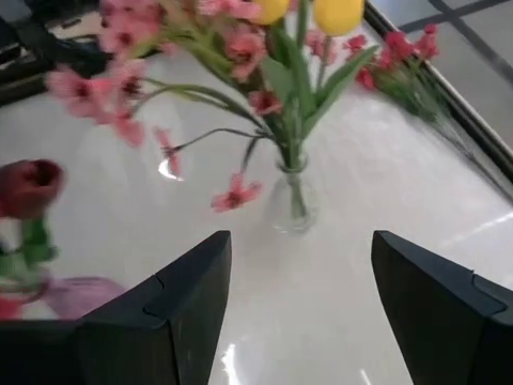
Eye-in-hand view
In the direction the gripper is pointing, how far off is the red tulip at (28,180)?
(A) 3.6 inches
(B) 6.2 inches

(A) 3.6 inches

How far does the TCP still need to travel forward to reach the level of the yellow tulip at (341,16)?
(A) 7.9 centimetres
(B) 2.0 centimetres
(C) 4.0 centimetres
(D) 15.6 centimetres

(D) 15.6 centimetres

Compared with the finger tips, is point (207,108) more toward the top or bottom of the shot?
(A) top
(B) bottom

(A) top

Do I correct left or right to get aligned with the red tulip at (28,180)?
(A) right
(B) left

(B) left

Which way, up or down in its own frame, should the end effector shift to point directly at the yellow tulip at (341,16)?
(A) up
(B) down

(A) up

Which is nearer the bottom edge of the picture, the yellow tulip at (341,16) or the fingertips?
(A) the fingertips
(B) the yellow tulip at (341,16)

(A) the fingertips

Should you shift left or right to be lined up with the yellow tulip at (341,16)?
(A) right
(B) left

(A) right

